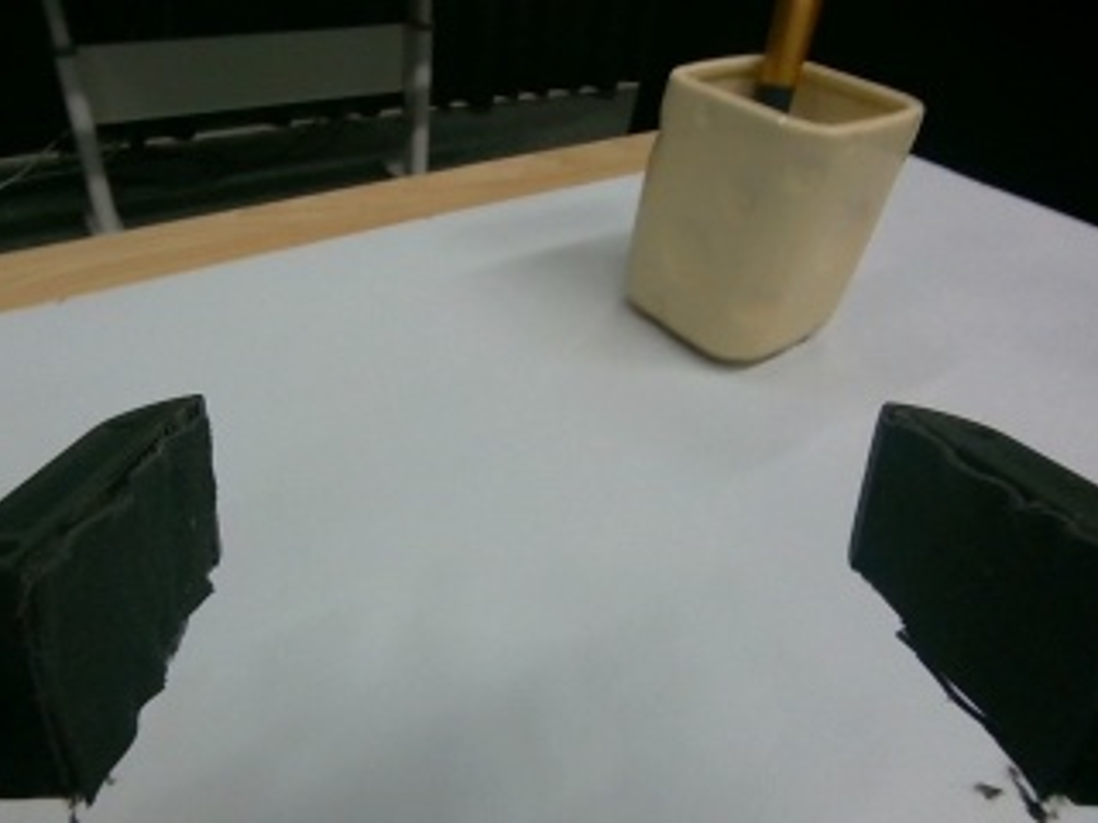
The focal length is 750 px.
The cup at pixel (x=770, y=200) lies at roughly 28.6 centimeters from the camera.
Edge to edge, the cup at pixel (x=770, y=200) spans 10.0 centimeters.
